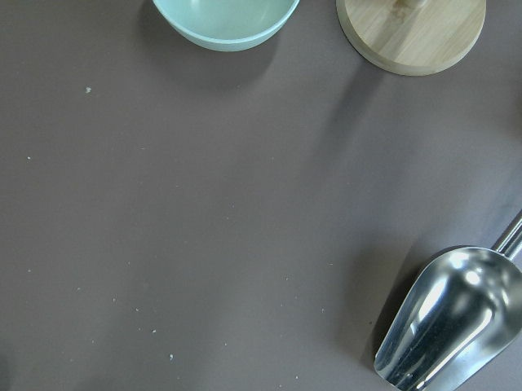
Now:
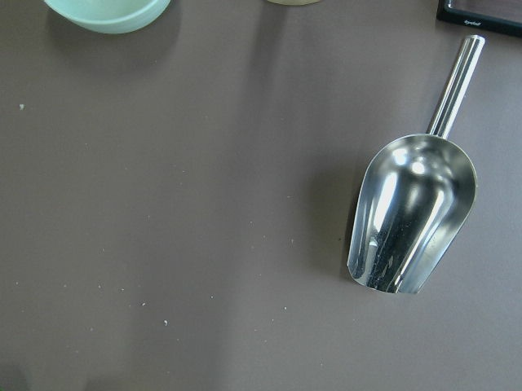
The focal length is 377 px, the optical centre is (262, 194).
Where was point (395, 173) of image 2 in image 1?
[448, 275]
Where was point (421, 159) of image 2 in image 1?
[478, 270]
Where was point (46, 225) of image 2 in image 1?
[77, 219]
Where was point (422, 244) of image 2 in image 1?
[456, 356]
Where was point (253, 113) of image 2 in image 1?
[320, 168]
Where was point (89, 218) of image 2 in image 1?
[124, 226]
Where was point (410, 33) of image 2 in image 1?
[497, 136]
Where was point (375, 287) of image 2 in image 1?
[395, 383]
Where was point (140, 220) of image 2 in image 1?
[176, 243]
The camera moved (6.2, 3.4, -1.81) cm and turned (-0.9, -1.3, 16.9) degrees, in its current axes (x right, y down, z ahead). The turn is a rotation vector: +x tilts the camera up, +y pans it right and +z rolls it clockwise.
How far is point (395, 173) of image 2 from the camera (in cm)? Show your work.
In image 1: (448, 275)
Lens distortion: small
Without the rotation = (448, 275) rotated by (0.9, 1.3, -16.9) degrees = (473, 211)
Disparity in x = 473 - 395 = 78 px
Pixels from centre = 473 - 262 = 211 px
Depth = (focal length · move right - pixels from centre · move ahead) / disparity = (377 · 6.2 - 211 · (-1.81)) / 78 = (2337.4 - (-381.91)) / 78 = 2719.31 / 78 = 34.9 cm
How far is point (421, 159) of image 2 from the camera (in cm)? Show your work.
In image 1: (478, 270)
Lens distortion: small
Without the rotation = (478, 270) rotated by (0.9, 1.3, -16.9) degrees = (501, 197)
Disparity in x = 501 - 421 = 80 px
Pixels from centre = 501 - 262 = 239 px
Depth = (focal length · move right - pixels from centre · move ahead) / disparity = (377 · 6.2 - 239 · (-1.81)) / 80 = (2337.4 - (-432.59)) / 80 = 2769.99 / 80 = 34.6 cm
